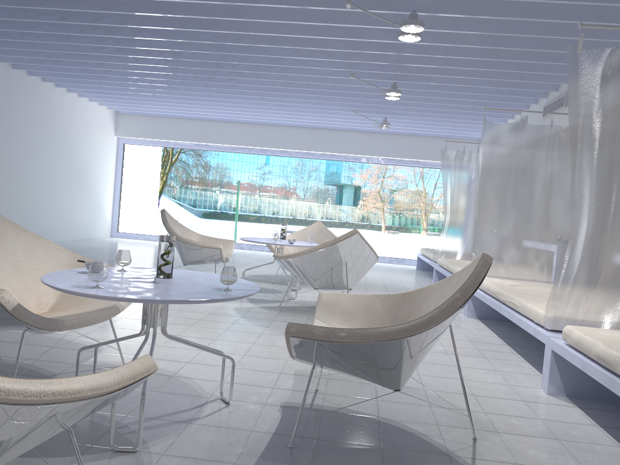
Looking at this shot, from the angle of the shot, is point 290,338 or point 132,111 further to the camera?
point 132,111

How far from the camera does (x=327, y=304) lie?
261cm

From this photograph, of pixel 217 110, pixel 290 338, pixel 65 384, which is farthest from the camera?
pixel 217 110

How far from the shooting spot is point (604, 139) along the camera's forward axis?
111 inches

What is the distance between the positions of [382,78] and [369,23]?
1762mm

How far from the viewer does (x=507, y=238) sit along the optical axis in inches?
199

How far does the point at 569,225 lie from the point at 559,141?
2.58 ft

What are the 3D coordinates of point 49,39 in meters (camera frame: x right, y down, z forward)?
(-2.83, -2.11, 5.85)

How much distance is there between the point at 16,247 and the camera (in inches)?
106

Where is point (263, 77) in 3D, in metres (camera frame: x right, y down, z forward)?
(-0.58, -1.93, 6.71)

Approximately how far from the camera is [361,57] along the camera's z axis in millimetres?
5556

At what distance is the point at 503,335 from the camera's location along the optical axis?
436 centimetres

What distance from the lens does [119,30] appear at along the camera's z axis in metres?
5.42

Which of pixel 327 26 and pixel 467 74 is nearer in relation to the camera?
pixel 327 26

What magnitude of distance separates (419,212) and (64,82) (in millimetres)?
7378

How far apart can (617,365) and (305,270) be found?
266 centimetres

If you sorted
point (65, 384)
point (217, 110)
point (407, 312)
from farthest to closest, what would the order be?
point (217, 110) → point (407, 312) → point (65, 384)

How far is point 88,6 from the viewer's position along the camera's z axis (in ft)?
15.5

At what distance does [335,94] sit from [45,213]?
16.1ft

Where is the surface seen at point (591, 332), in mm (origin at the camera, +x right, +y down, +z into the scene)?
(1362, 482, 2600)

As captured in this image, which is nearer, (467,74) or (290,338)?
(290,338)

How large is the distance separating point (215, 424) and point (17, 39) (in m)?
5.53

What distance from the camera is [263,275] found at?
22.5ft
